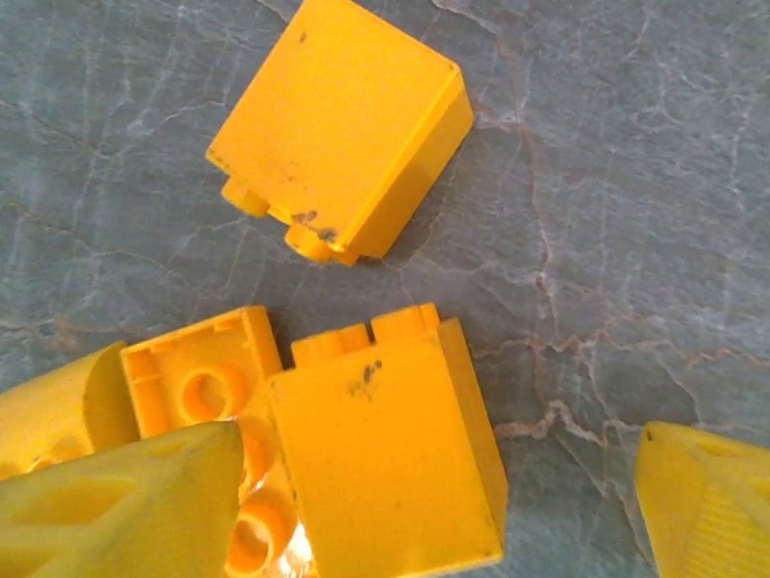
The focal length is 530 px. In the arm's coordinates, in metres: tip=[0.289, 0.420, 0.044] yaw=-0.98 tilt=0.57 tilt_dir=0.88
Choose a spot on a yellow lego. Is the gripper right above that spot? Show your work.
Yellow lego: at (353, 114)
Where the gripper would land: (440, 447)
Error right in the picture ≈ -0.014 m
Error up in the picture ≈ 0.059 m
Picture right, in the arm's axes = (cos(yaw), sin(yaw)) = (cos(-0.98), sin(-0.98)) = (0.557, -0.830)
Picture up, in the arm's axes = (-sin(yaw), cos(yaw)) = (0.830, 0.557)
Move = error right × picture right + error up × picture up = -0.014 × (0.557, -0.830) + 0.059 × (0.830, 0.557) = (0.041, 0.044) m
New position = tip + move = (0.289, 0.420) + (0.041, 0.044) = (0.330, 0.464) m
Length of the move = √(0.041² + 0.044²) = 0.060 m
Lined up (within 0.02 m)? 0.060 ≥ 0.02, so no
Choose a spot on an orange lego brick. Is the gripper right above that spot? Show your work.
Orange lego brick: at (206, 371)
Where the gripper would land: (440, 447)
Error right in the picture ≈ -0.054 m
Error up in the picture ≈ 0.011 m
Picture right, in the arm's axes = (cos(yaw), sin(yaw)) = (cos(-0.98), sin(-0.98)) = (0.557, -0.830)
Picture up, in the arm's axes = (-sin(yaw), cos(yaw)) = (0.830, 0.557)
Move = error right × picture right + error up × picture up = -0.054 × (0.557, -0.830) + 0.011 × (0.830, 0.557) = (-0.021, 0.051) m
New position = tip + move = (0.289, 0.420) + (-0.021, 0.051) = (0.268, 0.471) m
Length of the move = √((-0.021)² + 0.051²) = 0.055 m
Lined up (within 0.02 m)? 0.055 ≥ 0.02, so no
